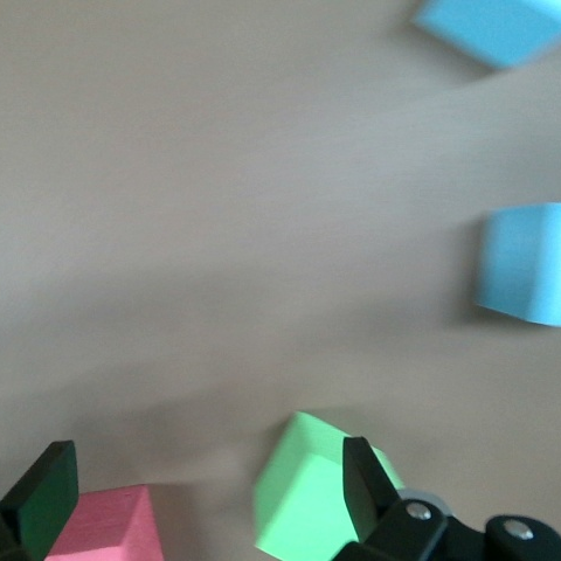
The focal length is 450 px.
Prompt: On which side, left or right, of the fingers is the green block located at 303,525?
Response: My answer: right.

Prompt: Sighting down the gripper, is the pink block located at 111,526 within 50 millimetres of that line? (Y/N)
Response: N

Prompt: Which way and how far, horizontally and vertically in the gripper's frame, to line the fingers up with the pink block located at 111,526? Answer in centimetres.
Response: To line the gripper up with the pink block located at 111,526 in its own frame, it should move 6.2 centimetres to the left and 9.1 centimetres down.

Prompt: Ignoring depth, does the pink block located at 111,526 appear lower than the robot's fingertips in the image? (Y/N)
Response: Y.

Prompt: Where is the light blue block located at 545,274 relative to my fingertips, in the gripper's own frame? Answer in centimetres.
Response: Shift 16.3 centimetres to the right, 5.7 centimetres up and 6.4 centimetres forward.

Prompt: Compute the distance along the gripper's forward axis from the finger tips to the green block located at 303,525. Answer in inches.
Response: 2.6 inches along the approach axis.

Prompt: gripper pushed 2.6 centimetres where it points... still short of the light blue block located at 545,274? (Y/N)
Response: Y

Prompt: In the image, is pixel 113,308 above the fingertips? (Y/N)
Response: Y.

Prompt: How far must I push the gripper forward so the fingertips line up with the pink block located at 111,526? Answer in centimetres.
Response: 8.4 centimetres more.

